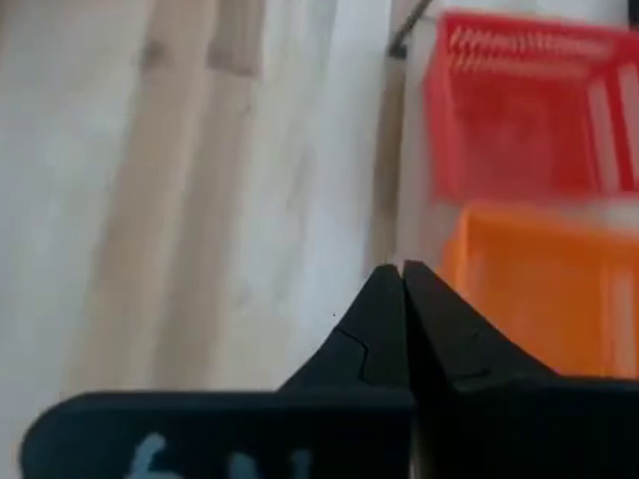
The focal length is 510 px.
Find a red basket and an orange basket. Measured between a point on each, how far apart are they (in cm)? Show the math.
Red basket: pixel (545, 113), depth ~ 37.4 cm
Orange basket: pixel (580, 290), depth ~ 35.0 cm
Offset in the image plane ~ 12.8 cm
Depth offset = 37.4 - 35.0 = 2.4 cm
Total distance = sqrt(offset in the image plane**2 + depth offset**2) = sqrt(12.8**2 + 2.4**2) = 13.0 cm
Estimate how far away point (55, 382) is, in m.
0.298
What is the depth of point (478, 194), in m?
0.351
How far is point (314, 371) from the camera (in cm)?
6.2
